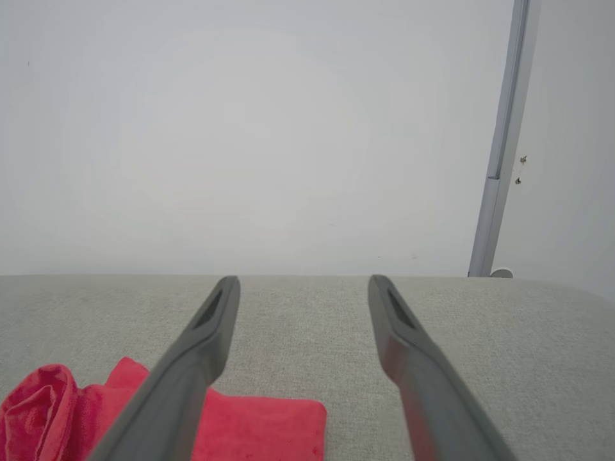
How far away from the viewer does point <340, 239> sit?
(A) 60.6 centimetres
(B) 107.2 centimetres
A
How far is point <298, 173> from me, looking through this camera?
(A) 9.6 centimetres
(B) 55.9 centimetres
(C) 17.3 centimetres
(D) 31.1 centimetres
B
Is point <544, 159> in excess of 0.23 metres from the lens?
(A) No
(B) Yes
B
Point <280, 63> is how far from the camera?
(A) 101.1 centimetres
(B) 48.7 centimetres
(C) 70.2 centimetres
B
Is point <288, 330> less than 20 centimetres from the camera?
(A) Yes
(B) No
B
